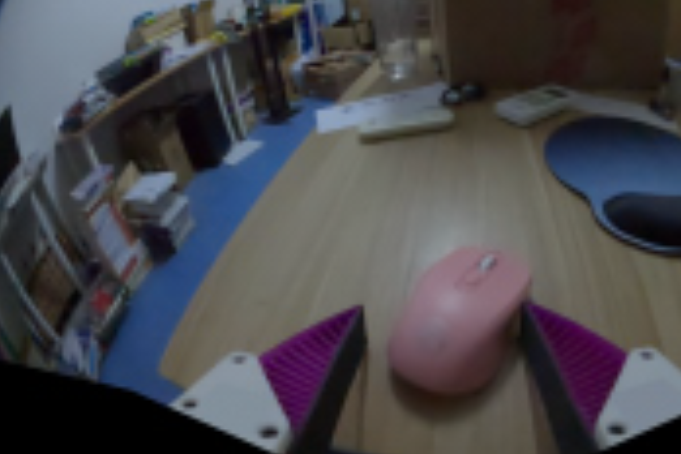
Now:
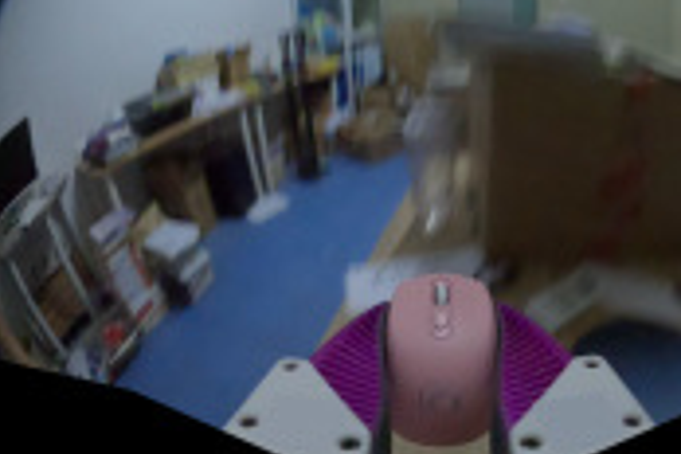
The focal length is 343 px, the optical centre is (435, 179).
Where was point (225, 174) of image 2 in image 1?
[197, 122]
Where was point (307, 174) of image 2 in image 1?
[278, 116]
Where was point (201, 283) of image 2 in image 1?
[182, 229]
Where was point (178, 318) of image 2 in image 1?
[162, 270]
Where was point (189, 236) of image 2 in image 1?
[167, 182]
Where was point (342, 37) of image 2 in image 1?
out of view
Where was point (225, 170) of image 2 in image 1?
[197, 118]
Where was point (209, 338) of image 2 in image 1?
[193, 280]
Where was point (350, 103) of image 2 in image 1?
[314, 46]
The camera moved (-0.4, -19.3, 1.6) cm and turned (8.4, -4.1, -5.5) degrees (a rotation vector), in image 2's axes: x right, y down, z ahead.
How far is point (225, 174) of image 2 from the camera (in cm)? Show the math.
In image 1: (197, 122)
Lens distortion: too large to triangulate
Estimated depth ≈ 187.8 cm
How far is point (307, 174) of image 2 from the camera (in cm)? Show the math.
In image 1: (278, 116)
Lens distortion: too large to triangulate
Estimated depth ≈ 257.6 cm
